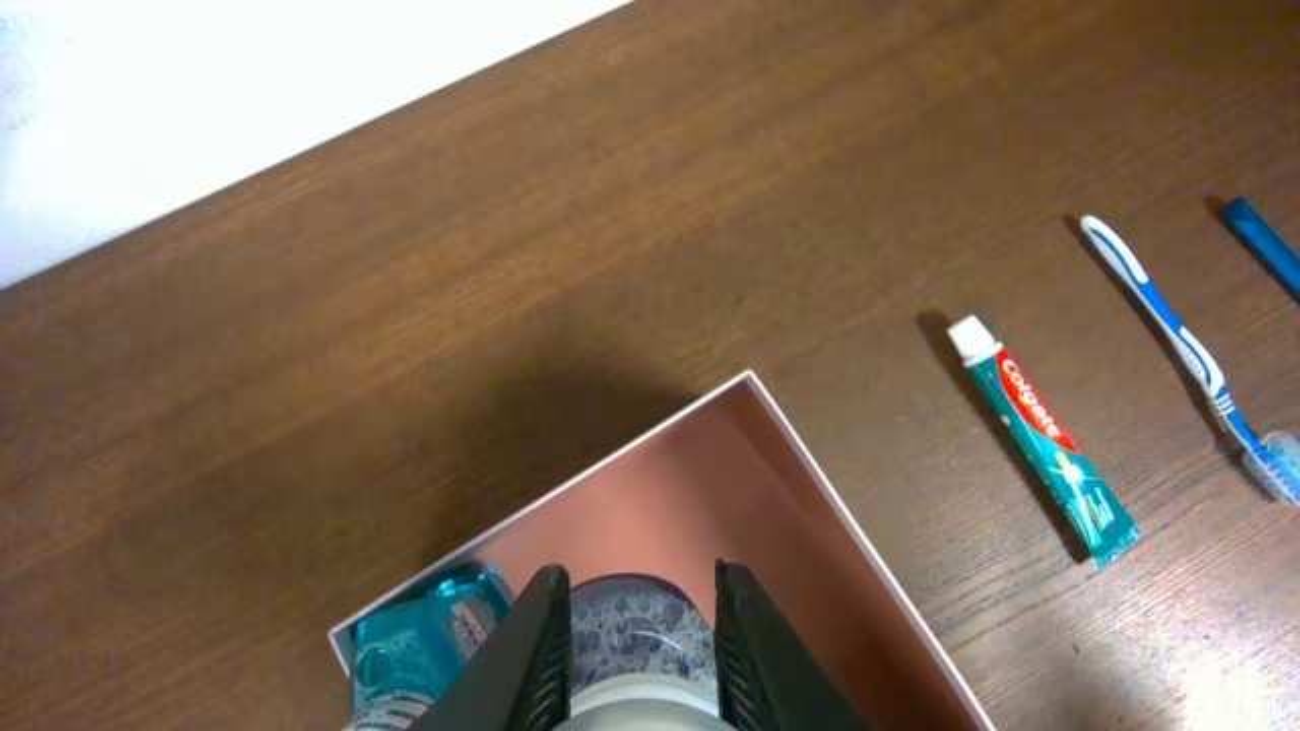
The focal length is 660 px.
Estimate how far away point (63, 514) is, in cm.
33.9
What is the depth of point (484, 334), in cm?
36.5
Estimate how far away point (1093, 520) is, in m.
0.34
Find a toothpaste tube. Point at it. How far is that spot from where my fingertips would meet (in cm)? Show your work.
Where the fingertips would meet: pixel (645, 599), depth: about 9.5 cm
Toothpaste tube: pixel (1108, 530), depth: about 34.0 cm
Ahead = object depth - fingertip depth = 34.0 - 9.5 = 24.5 cm
Right of the fingertips: about 23.8 cm
Down from the fingertips: about 5.2 cm
Distance = sqrt(ahead^2 + right^2 + down^2) = sqrt(24.5^2 + 23.8^2 + 5.2^2) = 34.6 cm
